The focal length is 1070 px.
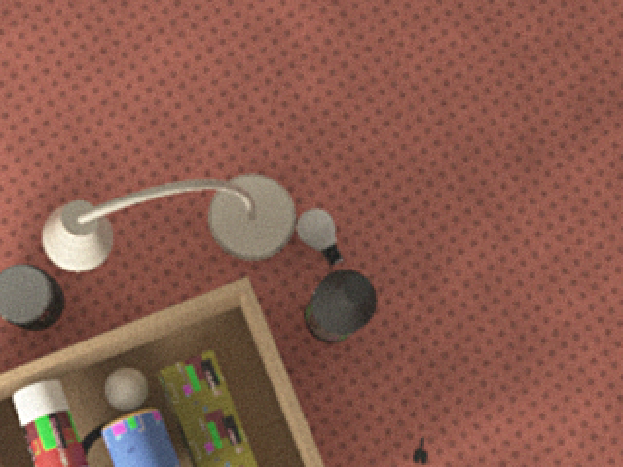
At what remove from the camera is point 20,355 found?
56.13 inches

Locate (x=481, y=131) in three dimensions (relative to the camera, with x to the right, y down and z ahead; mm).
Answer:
(237, -142, 1527)

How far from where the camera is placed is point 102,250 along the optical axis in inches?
47.55

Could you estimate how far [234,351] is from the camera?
1.45 m

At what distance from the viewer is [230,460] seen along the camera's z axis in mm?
1341

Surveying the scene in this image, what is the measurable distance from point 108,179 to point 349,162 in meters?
0.34

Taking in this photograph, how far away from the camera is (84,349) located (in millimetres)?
1266

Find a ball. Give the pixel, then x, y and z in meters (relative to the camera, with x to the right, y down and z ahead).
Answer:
(127, 388), at (-0.239, 0.201, 1.370)

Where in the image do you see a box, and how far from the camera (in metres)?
(213, 434), 1.342 metres

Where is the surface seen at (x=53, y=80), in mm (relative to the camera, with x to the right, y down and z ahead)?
(-361, -212, 1495)

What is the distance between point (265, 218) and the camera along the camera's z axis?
1465mm

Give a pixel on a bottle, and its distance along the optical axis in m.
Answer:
[61, 466], 1.257 m

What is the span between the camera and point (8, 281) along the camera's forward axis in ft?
4.37

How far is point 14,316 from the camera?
132.6 cm
